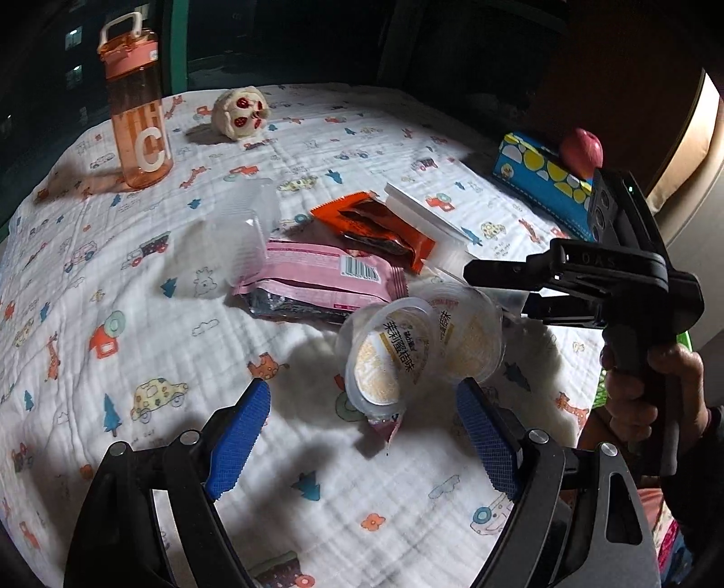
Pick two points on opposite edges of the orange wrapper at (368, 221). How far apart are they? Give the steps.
Real span ≈ 9.8 cm
Opposite edges: (330, 202), (429, 254)
Apparent span = √((429 − 330)² + (254 − 202)²) = 112 px
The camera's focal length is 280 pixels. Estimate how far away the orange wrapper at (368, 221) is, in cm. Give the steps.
Depth = focal length × real span ÷ apparent span = 280 × 9.8 ÷ 112 = 24.5 cm
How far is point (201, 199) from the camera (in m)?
0.251
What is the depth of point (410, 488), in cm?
14.0
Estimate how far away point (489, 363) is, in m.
0.149
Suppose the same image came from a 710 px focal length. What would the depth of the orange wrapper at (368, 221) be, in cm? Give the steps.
Depth = focal length × real span ÷ apparent span = 710 × 9.8 ÷ 112 = 62.1 cm
